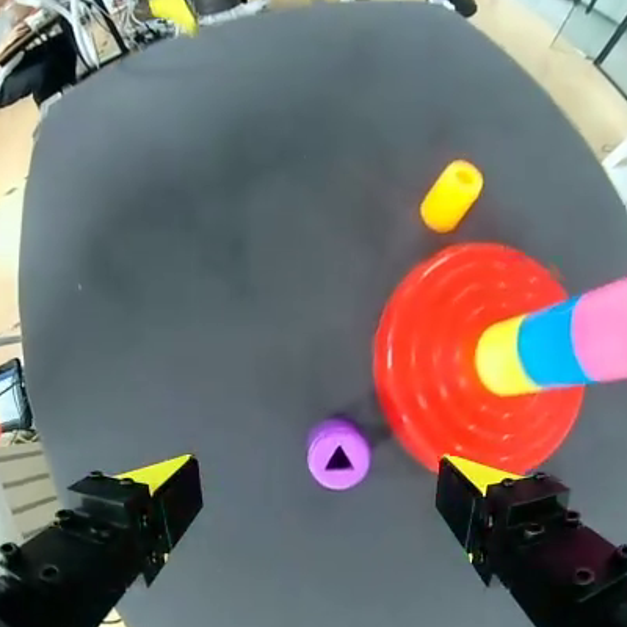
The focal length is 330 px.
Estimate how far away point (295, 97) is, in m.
0.250
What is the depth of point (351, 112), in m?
0.247
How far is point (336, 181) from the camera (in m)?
0.235
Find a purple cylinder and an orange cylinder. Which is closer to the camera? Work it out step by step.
Purple cylinder: at (337, 445), depth ~ 15.5 cm
Orange cylinder: at (445, 206), depth ~ 20.6 cm
Comparison: 15.5 < 20.6
Closer to the camera: purple cylinder
